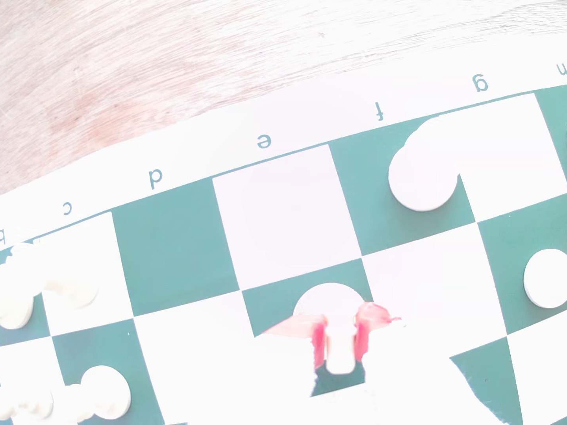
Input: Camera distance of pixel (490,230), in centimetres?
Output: 13.8 cm
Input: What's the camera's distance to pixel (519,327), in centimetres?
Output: 13.2 cm
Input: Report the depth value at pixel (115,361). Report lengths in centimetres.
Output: 14.5 cm
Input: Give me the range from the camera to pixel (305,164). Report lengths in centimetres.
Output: 14.9 cm
